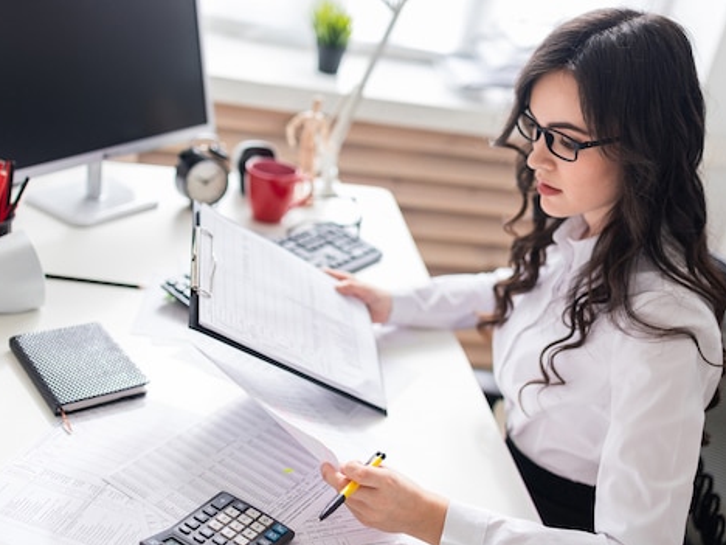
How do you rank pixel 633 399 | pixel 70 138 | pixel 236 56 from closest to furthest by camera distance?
pixel 633 399, pixel 70 138, pixel 236 56

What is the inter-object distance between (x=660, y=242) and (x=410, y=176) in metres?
1.26

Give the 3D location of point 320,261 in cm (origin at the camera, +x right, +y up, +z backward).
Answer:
(-7, 2, -151)

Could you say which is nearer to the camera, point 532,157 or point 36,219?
point 532,157

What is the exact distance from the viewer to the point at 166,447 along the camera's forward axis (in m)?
1.06

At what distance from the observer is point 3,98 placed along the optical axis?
53.4 inches

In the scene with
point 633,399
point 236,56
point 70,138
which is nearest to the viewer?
point 633,399

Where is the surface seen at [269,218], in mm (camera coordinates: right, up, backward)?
(-175, 101, -1659)

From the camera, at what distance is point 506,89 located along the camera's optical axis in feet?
7.59

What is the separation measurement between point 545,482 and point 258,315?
0.47 m

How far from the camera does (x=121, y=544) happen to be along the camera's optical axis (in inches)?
35.7

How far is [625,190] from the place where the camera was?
3.61ft

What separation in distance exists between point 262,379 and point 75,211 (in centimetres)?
61

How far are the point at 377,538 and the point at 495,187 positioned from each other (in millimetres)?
1539

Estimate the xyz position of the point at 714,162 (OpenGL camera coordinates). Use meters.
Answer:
(0.94, 0.30, -2.35)

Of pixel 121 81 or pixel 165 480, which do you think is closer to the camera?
pixel 165 480

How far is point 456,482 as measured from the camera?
109cm

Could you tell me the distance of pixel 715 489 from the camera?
3.95 ft

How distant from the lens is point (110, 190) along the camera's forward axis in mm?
1664

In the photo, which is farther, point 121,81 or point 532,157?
point 121,81

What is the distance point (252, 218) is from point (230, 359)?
0.59 meters

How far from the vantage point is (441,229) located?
7.89 feet

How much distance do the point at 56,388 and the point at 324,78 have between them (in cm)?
133
